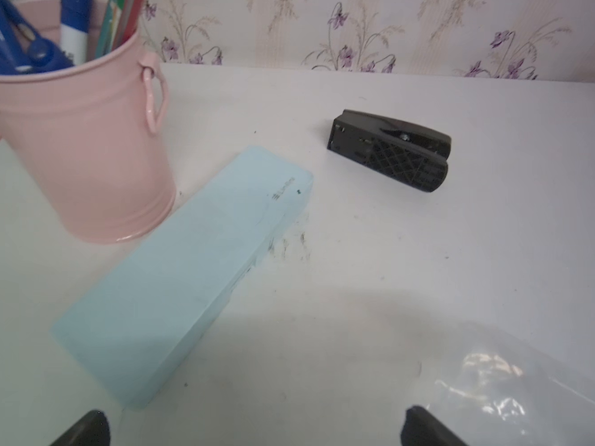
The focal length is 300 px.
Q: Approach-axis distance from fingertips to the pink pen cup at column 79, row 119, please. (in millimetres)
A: around 100mm
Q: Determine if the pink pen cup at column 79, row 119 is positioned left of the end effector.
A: yes
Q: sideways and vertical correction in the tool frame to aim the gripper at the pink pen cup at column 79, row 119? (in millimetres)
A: 89mm left, then 76mm up
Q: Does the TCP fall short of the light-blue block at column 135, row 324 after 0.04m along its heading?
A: yes
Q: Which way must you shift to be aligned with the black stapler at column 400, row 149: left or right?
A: right
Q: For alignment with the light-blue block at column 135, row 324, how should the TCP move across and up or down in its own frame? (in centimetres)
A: 7.0cm left, then 2.4cm down
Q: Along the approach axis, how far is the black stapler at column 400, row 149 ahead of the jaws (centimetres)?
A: around 20.3cm
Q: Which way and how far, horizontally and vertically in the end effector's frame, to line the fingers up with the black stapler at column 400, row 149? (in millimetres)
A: 122mm right, then 46mm up
